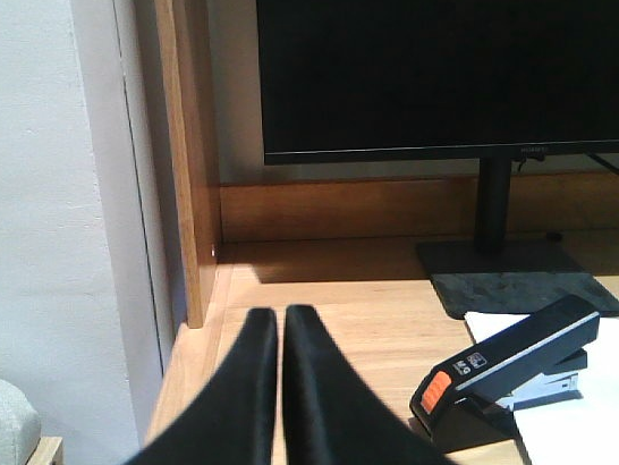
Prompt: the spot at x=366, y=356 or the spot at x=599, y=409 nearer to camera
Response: spot at x=599, y=409

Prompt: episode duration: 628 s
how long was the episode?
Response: 628 s

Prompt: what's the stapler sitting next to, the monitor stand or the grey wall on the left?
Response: It's next to the monitor stand.

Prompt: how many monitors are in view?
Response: just one

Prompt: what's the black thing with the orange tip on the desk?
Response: It's a stapler.

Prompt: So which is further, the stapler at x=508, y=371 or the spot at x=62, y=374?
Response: spot at x=62, y=374

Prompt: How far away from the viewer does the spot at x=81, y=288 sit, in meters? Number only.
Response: 0.549

